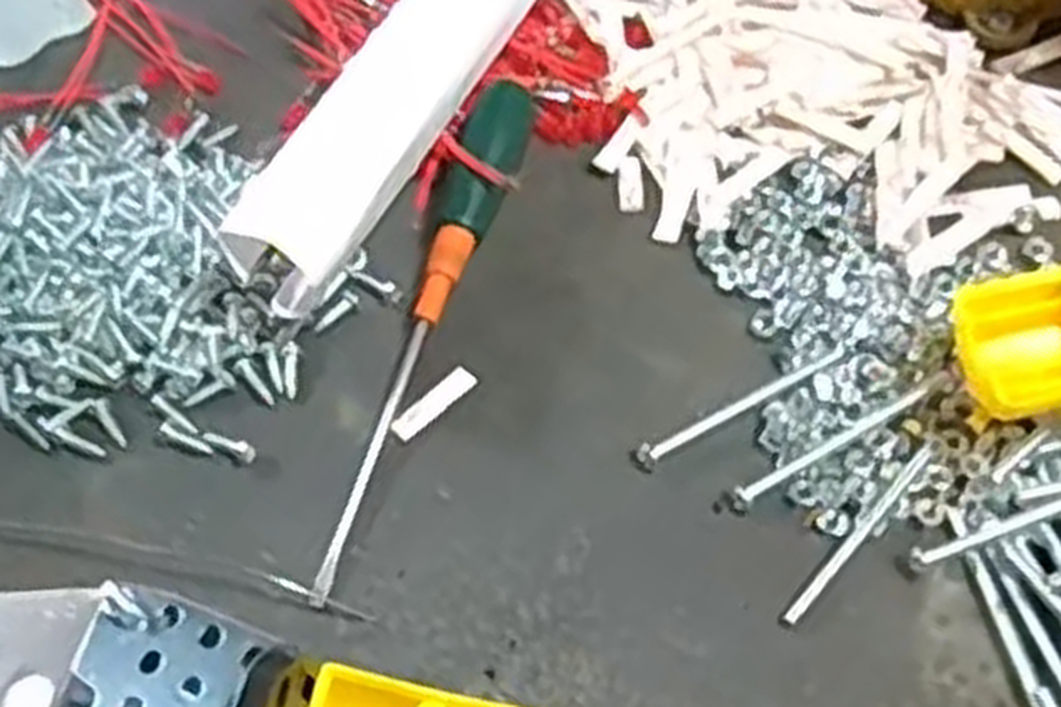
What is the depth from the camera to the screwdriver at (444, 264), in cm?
30.8
